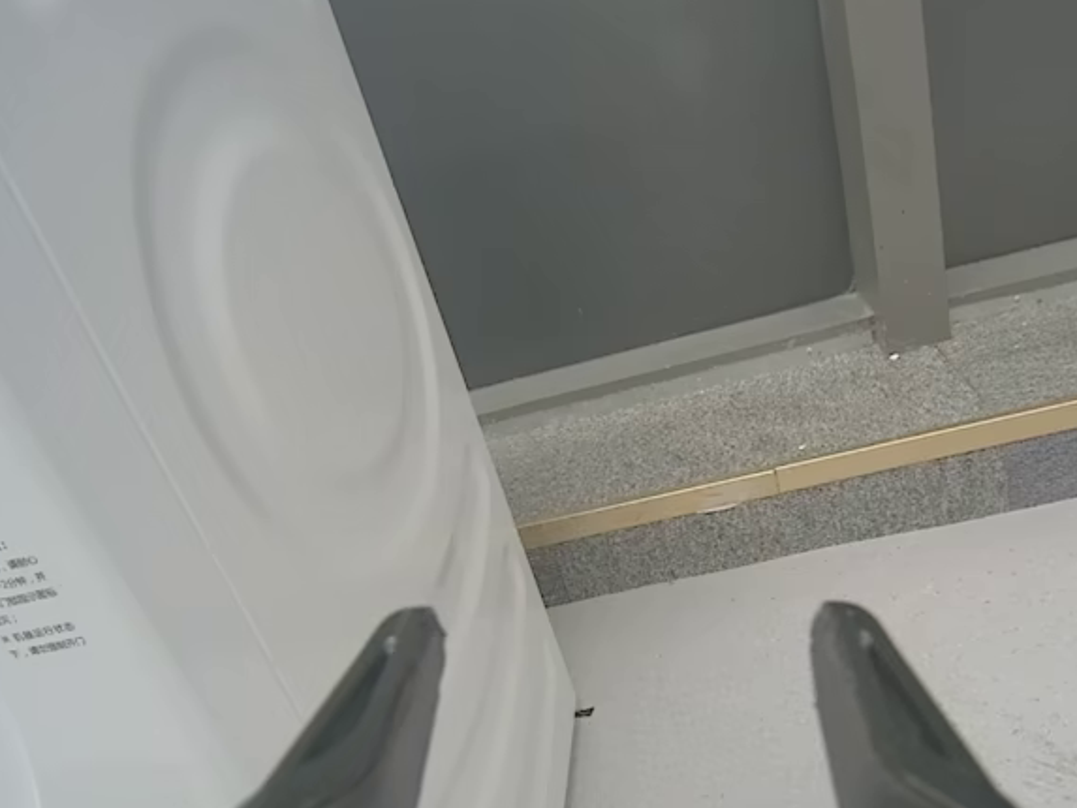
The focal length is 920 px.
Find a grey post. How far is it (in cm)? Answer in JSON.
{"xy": [871, 109], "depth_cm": 98.2}
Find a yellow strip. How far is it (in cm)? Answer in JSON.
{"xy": [929, 448], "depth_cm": 98.8}
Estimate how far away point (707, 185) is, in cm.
111.1
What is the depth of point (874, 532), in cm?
103.0
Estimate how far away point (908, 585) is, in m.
0.95
